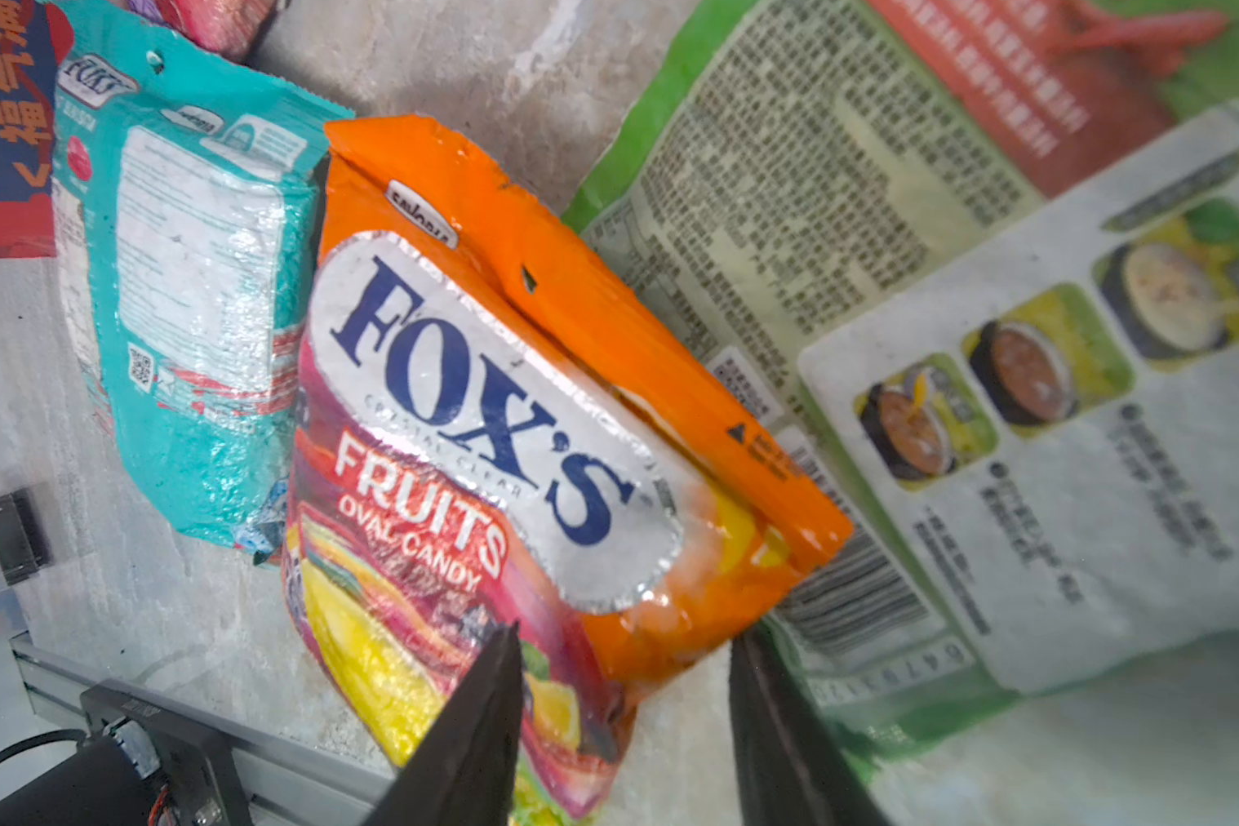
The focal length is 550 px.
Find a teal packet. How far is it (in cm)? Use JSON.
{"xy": [192, 140], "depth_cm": 14.7}
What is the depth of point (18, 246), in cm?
24.5
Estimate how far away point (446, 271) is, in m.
0.106
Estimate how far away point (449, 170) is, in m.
0.110
